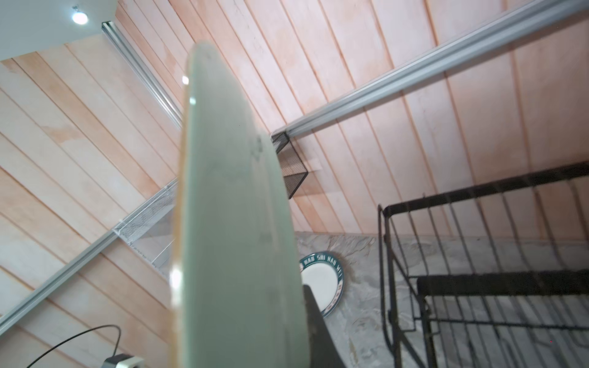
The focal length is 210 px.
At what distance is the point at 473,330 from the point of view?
1.098 ft

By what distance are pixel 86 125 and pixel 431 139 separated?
3.085 ft

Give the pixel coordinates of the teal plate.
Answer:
(236,223)

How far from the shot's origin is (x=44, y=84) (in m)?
0.597

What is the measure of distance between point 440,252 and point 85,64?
1.127 metres

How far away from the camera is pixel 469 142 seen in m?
0.375

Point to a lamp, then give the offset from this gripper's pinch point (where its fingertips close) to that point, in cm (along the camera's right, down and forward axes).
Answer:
(79, 17), offset (-57.2, -48.9, 49.2)

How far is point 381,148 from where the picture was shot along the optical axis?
473 mm

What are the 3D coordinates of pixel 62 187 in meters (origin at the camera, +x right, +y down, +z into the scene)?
(-0.625, 0.018, 0.590)

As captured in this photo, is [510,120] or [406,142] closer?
[510,120]

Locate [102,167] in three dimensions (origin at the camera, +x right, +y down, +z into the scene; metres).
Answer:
(-0.563, -0.039, 0.654)

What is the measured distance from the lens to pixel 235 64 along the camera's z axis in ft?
1.834

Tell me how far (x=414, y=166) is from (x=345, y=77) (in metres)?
0.238

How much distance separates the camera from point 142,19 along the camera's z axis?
64.4cm

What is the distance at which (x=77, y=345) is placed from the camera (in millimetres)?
563

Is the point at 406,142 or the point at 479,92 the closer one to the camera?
the point at 479,92

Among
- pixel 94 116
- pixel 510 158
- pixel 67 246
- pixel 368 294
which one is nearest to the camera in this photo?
pixel 510 158

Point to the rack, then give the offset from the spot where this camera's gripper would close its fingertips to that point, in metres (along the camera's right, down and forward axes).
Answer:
[478, 286], offset (0.317, 0.107, 0.233)

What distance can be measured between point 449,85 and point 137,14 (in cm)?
85.7

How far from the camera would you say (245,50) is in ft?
1.701
